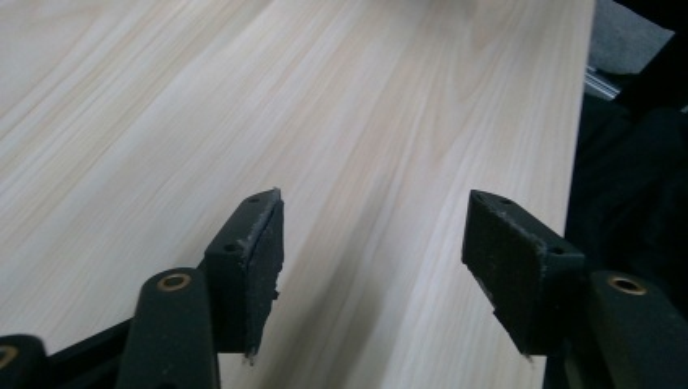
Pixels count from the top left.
Input: The point at <643, 123> nearer to the lens than the point at <101, 243>?
Output: nope
Input: Find the distance between the point at <236, 370> and the camera. Give it in cm. No need to be exact. Spell it out.
Output: twelve centimetres
Input: Which one is less deep in the scene, the point at <588, 119> or the point at <640, 39>?
Output: the point at <588, 119>
Input: Give me the depth of the point at <328, 336>. Give it in cm. No need to be exact. Spell it out.
Output: thirteen centimetres
